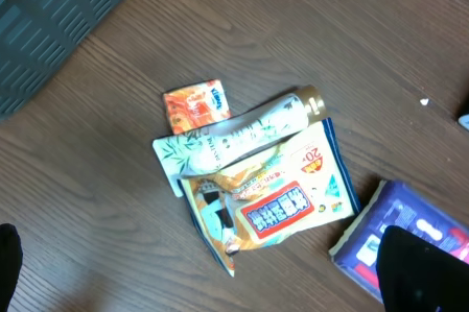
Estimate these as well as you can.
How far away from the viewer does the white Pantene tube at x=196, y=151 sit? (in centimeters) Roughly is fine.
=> about 41 cm
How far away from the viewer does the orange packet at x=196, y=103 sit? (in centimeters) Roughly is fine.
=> about 42 cm
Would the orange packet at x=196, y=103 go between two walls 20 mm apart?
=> no
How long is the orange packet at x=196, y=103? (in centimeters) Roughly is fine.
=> about 7 cm
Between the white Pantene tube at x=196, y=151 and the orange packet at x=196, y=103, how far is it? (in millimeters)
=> about 59 mm
